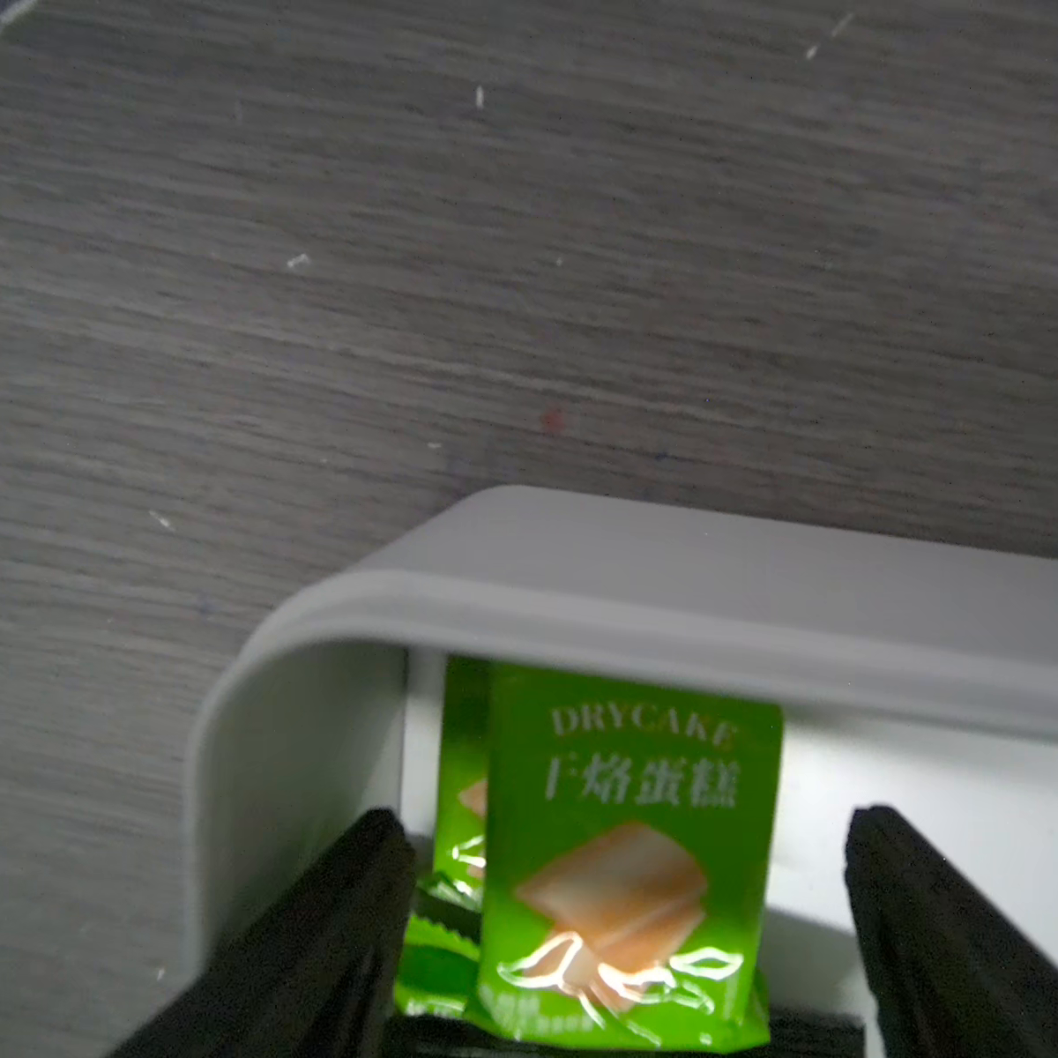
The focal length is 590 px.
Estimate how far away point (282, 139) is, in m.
0.101
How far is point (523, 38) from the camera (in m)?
0.097
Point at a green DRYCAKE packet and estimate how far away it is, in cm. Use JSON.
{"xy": [633, 777], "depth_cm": 8.9}
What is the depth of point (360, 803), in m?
0.101
